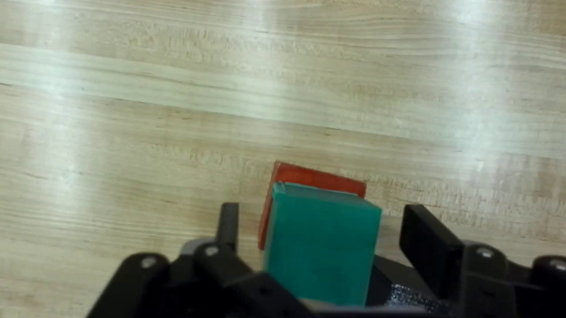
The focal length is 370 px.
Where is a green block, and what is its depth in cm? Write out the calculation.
Location: (323, 244)
Opposite edges: (266, 235), (374, 254)
Apparent span = √((374 − 266)² + (254 − 235)²) = 110 px
Real span ≈ 4.8 cm
Depth = focal length × real span ÷ apparent span = 370 × 4.8 ÷ 110 = 16.1 cm
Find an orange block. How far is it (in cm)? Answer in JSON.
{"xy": [318, 177], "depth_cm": 20.1}
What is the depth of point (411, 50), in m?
0.243
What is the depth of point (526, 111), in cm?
24.3
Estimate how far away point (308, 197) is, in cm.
16.7
